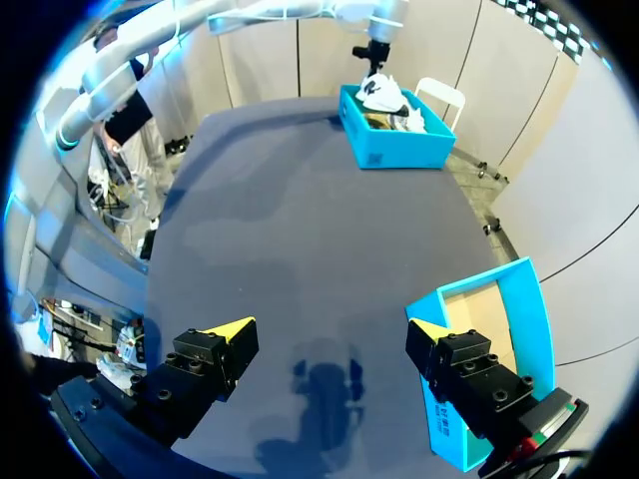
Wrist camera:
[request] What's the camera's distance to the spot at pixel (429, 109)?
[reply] 58.3 cm
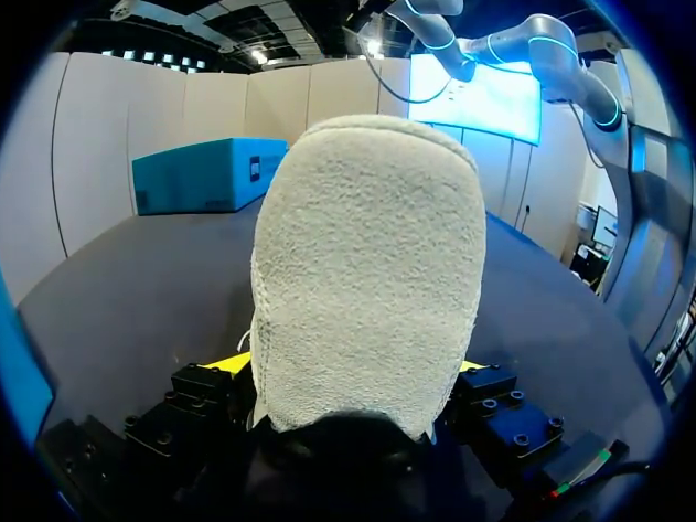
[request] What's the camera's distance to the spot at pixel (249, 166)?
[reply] 42.5 cm
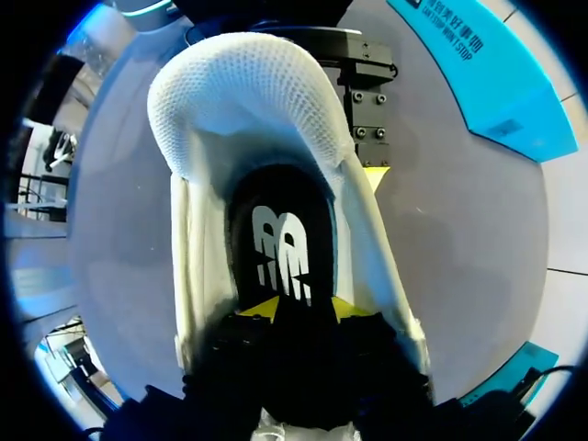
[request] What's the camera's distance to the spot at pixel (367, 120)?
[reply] 8.9 cm
